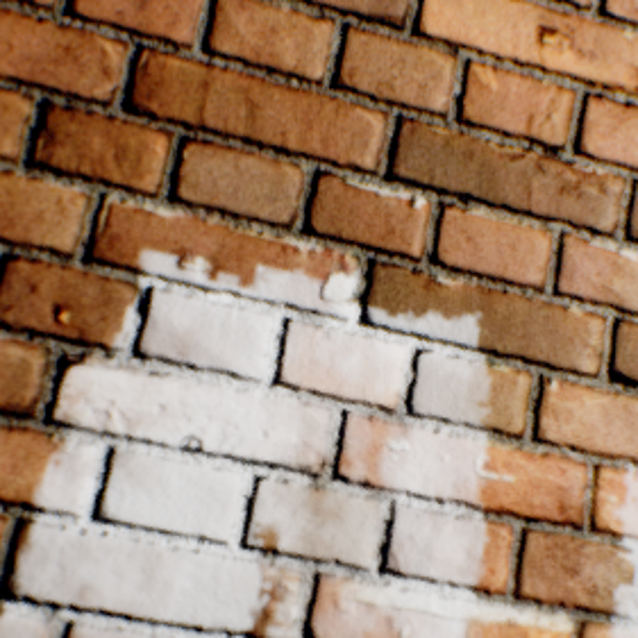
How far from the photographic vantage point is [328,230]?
894 millimetres

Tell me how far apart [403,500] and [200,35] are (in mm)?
592

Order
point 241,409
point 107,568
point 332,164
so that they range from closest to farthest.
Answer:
point 107,568
point 241,409
point 332,164

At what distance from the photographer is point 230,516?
76 cm

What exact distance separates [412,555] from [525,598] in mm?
140

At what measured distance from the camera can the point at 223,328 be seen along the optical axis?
838mm

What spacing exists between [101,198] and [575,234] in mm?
568

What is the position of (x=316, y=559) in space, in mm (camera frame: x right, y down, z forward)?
(-2, 263, 753)

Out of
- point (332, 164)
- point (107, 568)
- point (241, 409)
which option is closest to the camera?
point (107, 568)

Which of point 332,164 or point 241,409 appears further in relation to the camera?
point 332,164

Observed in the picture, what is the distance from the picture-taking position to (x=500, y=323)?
885 millimetres

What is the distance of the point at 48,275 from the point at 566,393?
0.61 meters

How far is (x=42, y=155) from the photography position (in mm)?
878

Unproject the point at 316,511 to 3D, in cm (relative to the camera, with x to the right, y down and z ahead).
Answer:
(0, 21, 77)

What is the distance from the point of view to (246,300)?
85cm

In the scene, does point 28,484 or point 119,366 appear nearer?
point 28,484

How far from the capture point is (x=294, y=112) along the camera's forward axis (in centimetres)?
94

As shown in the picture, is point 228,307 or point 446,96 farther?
point 446,96

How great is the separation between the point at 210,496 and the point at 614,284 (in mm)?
560

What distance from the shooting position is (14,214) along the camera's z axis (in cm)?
85

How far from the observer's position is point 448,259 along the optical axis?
35.5 inches

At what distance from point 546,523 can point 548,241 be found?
1.14ft

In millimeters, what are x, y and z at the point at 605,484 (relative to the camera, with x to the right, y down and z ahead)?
(342, 200, 833)
